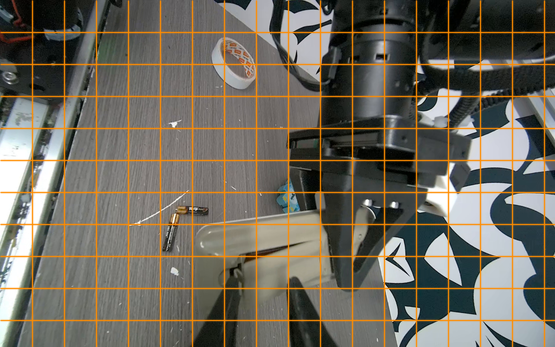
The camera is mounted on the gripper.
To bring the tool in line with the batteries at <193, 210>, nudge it left.
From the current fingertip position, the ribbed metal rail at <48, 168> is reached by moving 21.5 centimetres left, 0.6 centimetres up and 11.8 centimetres forward.
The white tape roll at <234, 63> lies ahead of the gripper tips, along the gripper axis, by 41.2 centimetres.
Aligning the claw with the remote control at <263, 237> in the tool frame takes 0.1 centimetres right and 0.5 centimetres up.
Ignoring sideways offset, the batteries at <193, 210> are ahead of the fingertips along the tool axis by 15.8 centimetres.
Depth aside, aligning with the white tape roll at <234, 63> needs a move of 6.0 centimetres left and 10.1 centimetres up.
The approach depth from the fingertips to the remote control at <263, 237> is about 2.6 centimetres.
